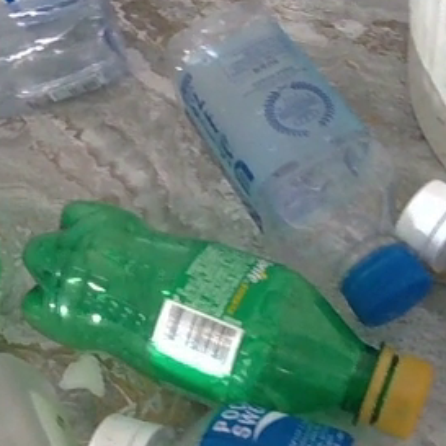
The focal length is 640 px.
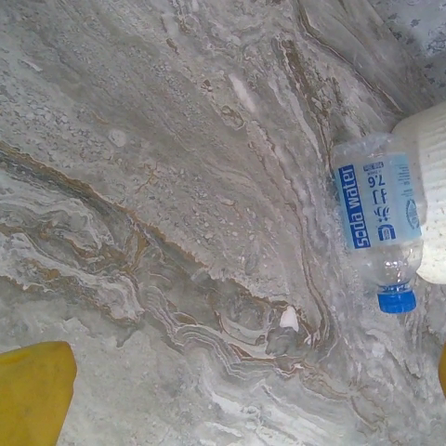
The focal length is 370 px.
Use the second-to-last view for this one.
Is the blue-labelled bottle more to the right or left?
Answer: right
